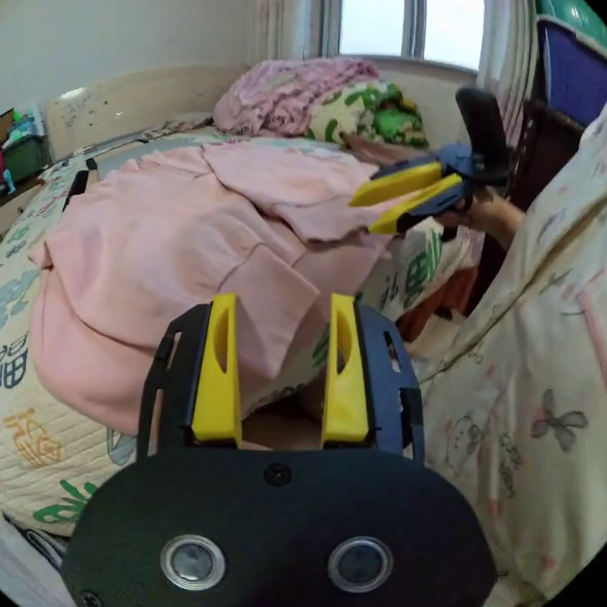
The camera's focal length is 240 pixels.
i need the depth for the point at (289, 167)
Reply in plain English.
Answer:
Around 66.3 centimetres.
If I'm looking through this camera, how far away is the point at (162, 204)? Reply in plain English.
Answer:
Roughly 44.6 centimetres.
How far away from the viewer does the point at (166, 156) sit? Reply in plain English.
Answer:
It's 75.5 centimetres away.
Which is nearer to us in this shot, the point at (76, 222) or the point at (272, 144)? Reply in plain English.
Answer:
That would be the point at (76, 222).
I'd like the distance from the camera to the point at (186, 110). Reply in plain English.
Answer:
Depth: 211.8 centimetres.
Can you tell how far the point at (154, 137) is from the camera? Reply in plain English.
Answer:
Its depth is about 154.1 centimetres.
